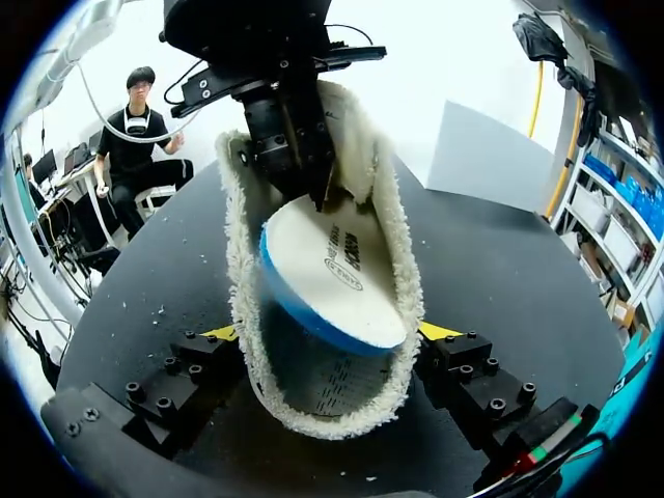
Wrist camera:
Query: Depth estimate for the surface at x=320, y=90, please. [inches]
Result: Its depth is about 4.2 in.
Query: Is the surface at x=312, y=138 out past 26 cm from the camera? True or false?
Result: False
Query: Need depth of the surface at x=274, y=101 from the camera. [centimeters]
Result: The camera is 10.4 cm from the surface at x=274, y=101.
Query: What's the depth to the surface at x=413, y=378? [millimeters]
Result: The surface at x=413, y=378 sits about 102 mm away.
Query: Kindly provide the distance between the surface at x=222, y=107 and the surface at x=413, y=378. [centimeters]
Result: It comes to 175.0 cm.
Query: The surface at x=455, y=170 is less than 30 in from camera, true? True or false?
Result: True
